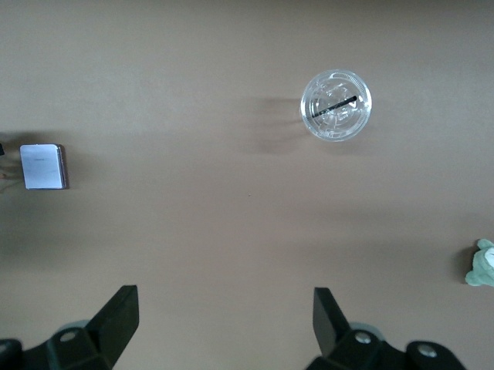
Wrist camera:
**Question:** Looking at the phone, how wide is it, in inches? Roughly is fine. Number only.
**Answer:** 3

